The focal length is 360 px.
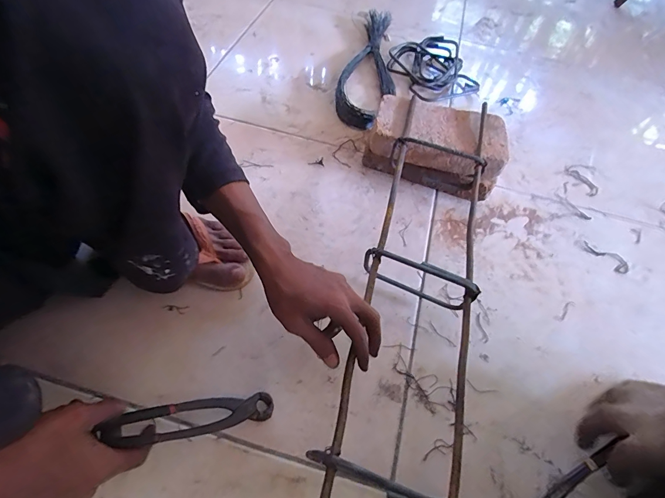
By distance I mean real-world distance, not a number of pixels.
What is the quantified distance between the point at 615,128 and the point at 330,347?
775mm

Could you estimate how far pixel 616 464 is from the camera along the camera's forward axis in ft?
1.23

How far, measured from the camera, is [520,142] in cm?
70.5

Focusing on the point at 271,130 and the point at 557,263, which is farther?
the point at 271,130

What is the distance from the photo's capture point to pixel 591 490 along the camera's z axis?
401mm

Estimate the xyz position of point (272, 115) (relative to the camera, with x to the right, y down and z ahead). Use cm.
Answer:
(-11.4, -25.2, 69.0)

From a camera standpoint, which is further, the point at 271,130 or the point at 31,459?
the point at 271,130

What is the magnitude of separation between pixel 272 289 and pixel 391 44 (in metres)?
0.73

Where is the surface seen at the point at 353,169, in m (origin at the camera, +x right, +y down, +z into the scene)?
(0.037, -0.140, 0.638)

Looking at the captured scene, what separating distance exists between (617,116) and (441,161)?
0.49 meters

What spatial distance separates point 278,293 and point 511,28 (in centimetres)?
100.6

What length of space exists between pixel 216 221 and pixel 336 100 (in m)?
0.37

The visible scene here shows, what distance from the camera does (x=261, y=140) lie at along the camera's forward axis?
2.139 feet

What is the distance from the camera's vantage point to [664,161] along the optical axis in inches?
28.72

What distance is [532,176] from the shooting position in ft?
2.18

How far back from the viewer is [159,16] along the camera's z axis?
0.18 meters

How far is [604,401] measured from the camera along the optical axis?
387 mm

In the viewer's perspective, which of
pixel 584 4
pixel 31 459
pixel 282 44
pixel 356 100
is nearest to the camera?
pixel 31 459

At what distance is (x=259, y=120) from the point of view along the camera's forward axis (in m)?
0.68

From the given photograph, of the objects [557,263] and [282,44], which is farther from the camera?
[282,44]

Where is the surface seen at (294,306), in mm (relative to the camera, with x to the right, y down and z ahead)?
(-37, 55, 354)

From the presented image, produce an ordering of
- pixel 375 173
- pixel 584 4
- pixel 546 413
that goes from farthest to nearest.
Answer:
pixel 584 4
pixel 375 173
pixel 546 413

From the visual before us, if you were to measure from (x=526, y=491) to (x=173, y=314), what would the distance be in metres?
0.46
